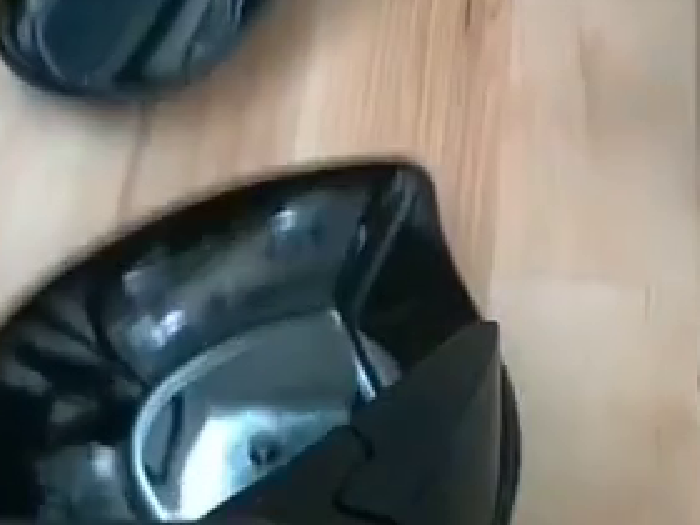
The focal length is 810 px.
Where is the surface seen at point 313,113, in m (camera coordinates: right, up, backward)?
(-0.007, 0.032, -0.180)

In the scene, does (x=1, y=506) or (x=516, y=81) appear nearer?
(x=1, y=506)

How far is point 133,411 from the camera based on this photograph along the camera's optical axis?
145 mm

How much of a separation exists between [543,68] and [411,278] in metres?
0.066

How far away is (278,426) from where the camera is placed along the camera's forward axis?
144 millimetres

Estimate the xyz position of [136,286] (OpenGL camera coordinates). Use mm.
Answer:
(-34, -4, -145)

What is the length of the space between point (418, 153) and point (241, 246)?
0.048m

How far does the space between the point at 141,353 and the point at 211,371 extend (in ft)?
0.037

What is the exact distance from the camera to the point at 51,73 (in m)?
0.178

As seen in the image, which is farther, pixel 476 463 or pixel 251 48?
pixel 251 48

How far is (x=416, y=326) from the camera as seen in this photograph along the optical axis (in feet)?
0.472

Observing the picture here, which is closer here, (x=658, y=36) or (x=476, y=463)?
(x=476, y=463)

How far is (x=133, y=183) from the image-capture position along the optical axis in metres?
0.179

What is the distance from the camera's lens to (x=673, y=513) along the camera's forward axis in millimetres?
148

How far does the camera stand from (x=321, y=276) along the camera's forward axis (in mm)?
146

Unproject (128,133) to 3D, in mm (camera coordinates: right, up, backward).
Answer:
(-45, 27, -183)

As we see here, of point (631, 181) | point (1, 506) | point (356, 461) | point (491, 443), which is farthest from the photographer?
point (631, 181)

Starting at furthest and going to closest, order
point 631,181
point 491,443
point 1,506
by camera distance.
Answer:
point 631,181
point 1,506
point 491,443

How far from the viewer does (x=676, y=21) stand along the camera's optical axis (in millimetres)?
177

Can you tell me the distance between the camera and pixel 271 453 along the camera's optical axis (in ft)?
0.470

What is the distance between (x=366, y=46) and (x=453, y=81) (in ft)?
0.070

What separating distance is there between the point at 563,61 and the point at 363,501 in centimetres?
13.9

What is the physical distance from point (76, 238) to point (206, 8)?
0.053 metres
